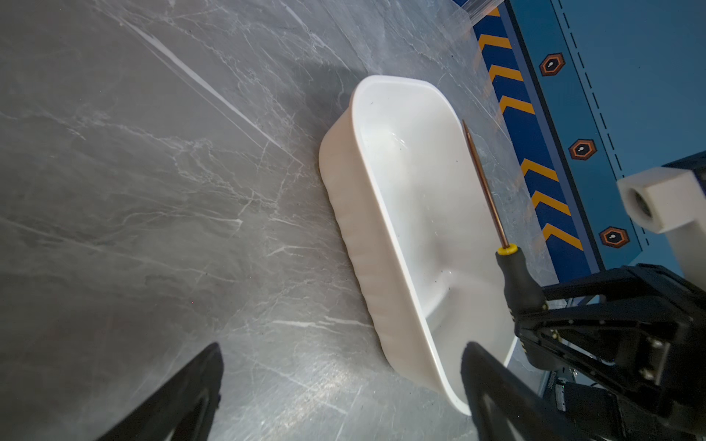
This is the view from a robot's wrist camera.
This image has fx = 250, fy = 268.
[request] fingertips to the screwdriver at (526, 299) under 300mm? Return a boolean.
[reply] true
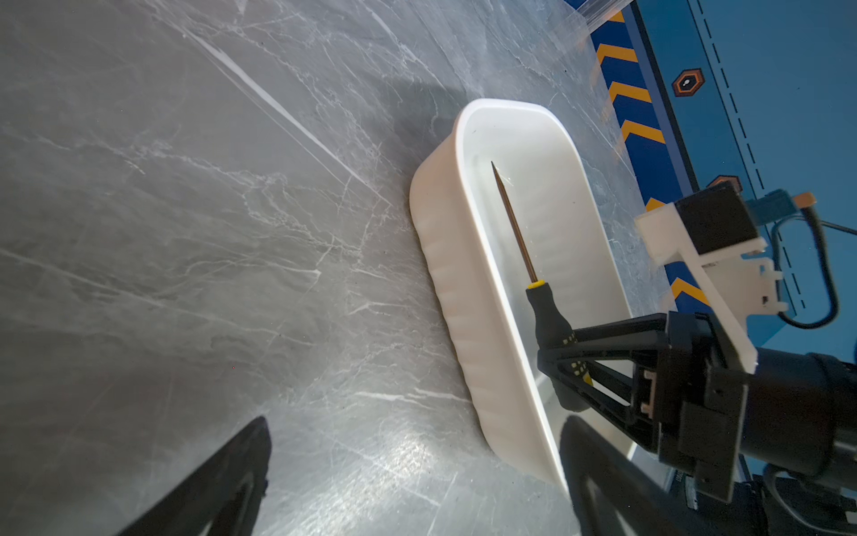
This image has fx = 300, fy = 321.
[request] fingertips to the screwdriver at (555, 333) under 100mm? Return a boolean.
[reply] false
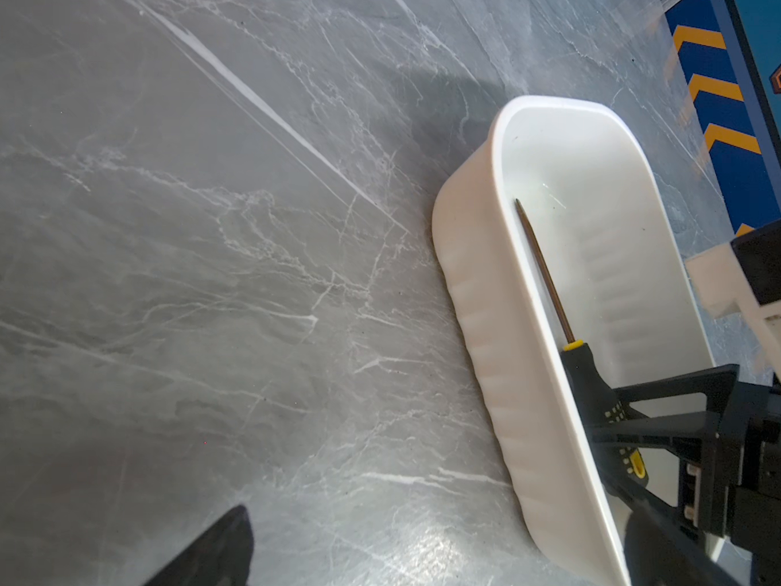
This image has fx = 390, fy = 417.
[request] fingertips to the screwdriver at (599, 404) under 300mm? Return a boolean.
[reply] true
